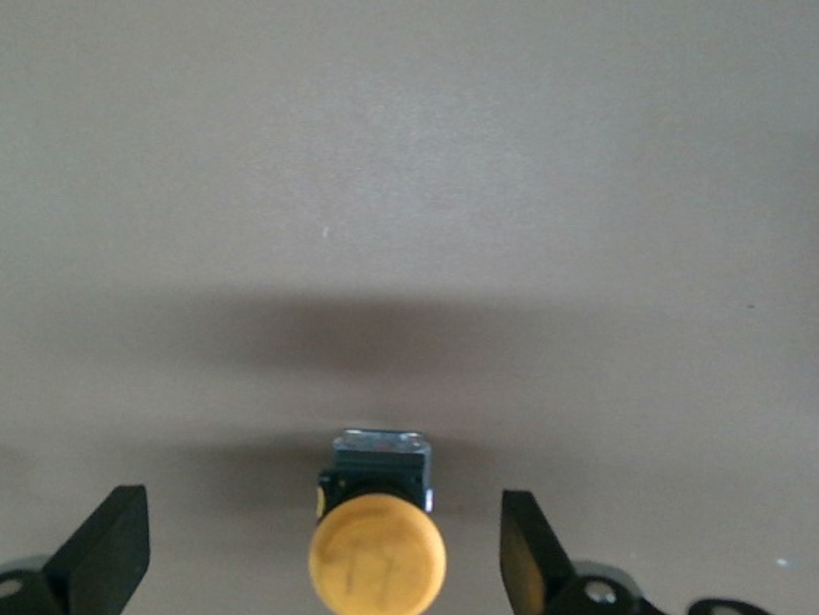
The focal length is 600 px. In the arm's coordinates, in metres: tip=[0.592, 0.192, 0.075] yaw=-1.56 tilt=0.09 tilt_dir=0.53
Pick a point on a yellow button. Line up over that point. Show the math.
Yellow button: at (377, 556)
Spot straight below the gripper: (345, 445)
Error right in the picture ≈ 0.013 m
Error up in the picture ≈ -0.017 m
Picture right, in the arm's axes = (cos(yaw), sin(yaw)) = (cos(-1.56), sin(-1.56)) = (0.011, -1.000)
Picture up, in the arm's axes = (-sin(yaw), cos(yaw)) = (1.000, 0.011)
Move = error right × picture right + error up × picture up = 0.013 × (0.011, -1.000) + (-0.017) × (1.000, 0.011) = (-0.017, -0.013) m
Target = tip + move = (0.592, 0.192) + (-0.017, -0.013) = (0.575, 0.179) m
Distance to move = √((-0.017)² + (-0.013)²) = 0.021 m
Lined up before the move (within 0.02 m)? 0.021 ≥ 0.02, so no
